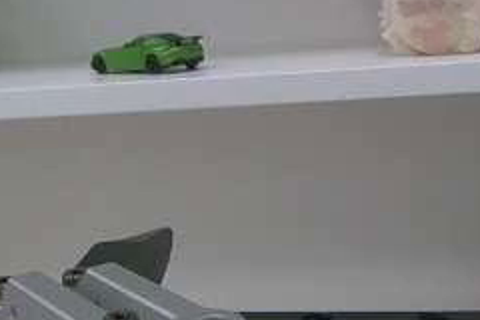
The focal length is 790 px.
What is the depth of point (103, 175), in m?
0.722
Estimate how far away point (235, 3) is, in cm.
69.5
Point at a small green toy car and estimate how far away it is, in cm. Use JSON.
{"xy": [161, 51], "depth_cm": 49.3}
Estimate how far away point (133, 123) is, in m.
0.713
